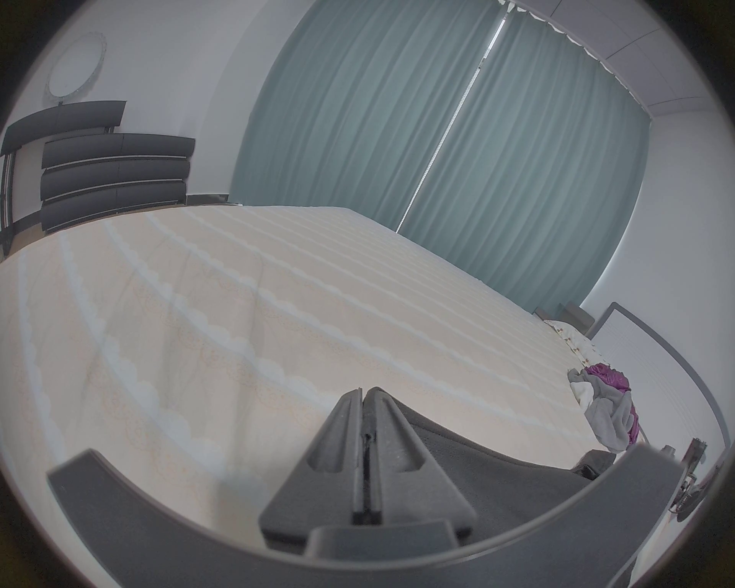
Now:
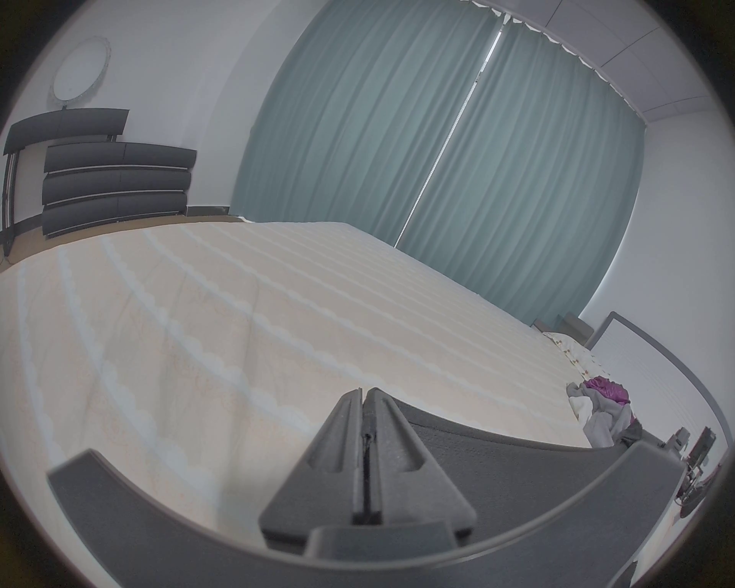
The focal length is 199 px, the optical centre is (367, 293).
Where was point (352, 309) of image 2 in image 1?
[357, 287]
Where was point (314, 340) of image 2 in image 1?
[320, 314]
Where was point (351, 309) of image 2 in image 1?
[356, 287]
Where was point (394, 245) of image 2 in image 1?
[396, 230]
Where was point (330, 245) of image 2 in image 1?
[332, 228]
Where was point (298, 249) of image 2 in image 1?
[301, 231]
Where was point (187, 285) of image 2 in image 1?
[192, 262]
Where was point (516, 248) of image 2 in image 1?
[518, 236]
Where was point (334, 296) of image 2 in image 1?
[338, 275]
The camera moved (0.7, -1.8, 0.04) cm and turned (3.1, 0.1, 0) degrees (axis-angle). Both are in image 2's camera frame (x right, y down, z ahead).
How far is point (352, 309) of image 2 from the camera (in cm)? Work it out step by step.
Same point in image 1: (357, 287)
Lens distortion: small
Without the rotation = (357, 287) rotated by (-3.1, -0.1, 0) degrees = (357, 298)
Parallax in y = 298 - 309 = -11 px
Pixels from centre = 298 - 293 = 5 px
Depth = (focal length × move down - pixels from centre × move ahead) / parallax = (199 × (-1.8) - 5 × 0.04) / (-11) = (-358.2 - 0.2) / (-11) = -358.4 / (-11) = 32.6 cm
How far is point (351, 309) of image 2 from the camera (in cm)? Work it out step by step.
Same point in image 1: (356, 287)
Lens distortion: small
Without the rotation = (356, 287) rotated by (-3.1, -0.1, 0) degrees = (356, 298)
Parallax in y = 298 - 309 = -11 px
Pixels from centre = 298 - 293 = 5 px
Depth = (focal length × move down - pixels from centre × move ahead) / parallax = (199 × (-1.8) - 5 × 0.04) / (-11) = (-358.2 - 0.2) / (-11) = -358.4 / (-11) = 32.6 cm
